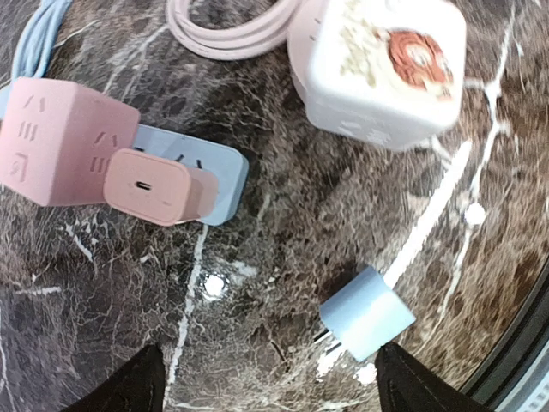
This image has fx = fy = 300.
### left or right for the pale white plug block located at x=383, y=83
right

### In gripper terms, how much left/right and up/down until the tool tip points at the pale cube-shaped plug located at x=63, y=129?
9 centimetres to the left, then 8 centimetres up

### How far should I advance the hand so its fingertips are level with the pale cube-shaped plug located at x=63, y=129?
5 centimetres

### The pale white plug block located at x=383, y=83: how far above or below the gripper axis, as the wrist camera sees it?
9 centimetres up

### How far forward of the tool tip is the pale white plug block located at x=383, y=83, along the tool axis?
3 centimetres

